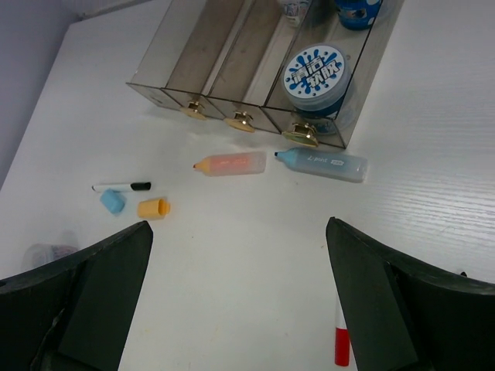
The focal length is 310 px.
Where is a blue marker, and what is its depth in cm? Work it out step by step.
Position in the image: (341, 166)
Endpoints: (274, 154), (366, 171)
Span in pixels = √((366 − 274)² + (171 − 154)²) = 94 px
Real span ≈ 10.1 cm
Distance = focal length × real span ÷ span in pixels = 310 × 10.1 ÷ 94 = 33.3 cm
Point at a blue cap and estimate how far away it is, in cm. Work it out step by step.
Position in the image: (112, 200)
Endpoints: (106, 208), (119, 193)
Span in pixels = √((119 − 106)² + (208 − 193)²) = 20 px
Real span ≈ 2.8 cm
Distance = focal length × real span ÷ span in pixels = 310 × 2.8 ÷ 20 = 43.4 cm
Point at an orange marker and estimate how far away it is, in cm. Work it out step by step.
Position in the image: (251, 162)
Endpoints: (229, 154), (230, 174)
Span in pixels = √((230 − 229)² + (174 − 154)²) = 20 px
Real span ≈ 2.5 cm
Distance = focal length × real span ÷ span in pixels = 310 × 2.5 ÷ 20 = 38.8 cm
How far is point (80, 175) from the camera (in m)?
0.534
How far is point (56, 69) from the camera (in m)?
0.704
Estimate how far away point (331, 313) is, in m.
0.283
